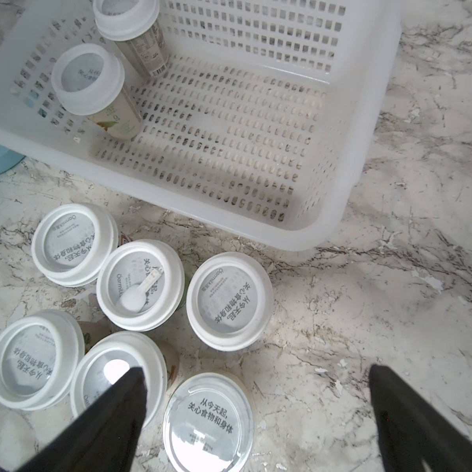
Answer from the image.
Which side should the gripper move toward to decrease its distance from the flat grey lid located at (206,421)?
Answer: left
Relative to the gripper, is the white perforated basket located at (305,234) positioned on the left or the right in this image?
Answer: right
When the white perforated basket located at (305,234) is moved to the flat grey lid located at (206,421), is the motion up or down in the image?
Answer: down
